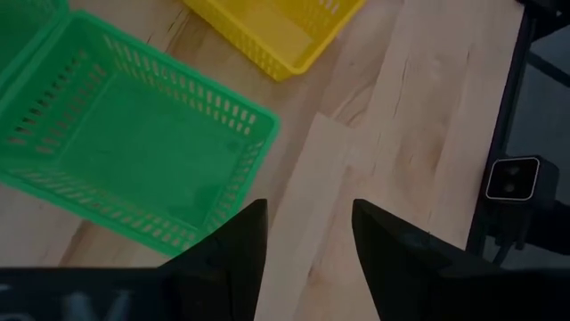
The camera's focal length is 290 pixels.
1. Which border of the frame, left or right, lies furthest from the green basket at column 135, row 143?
Right
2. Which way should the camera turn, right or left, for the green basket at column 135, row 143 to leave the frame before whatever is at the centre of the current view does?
Right
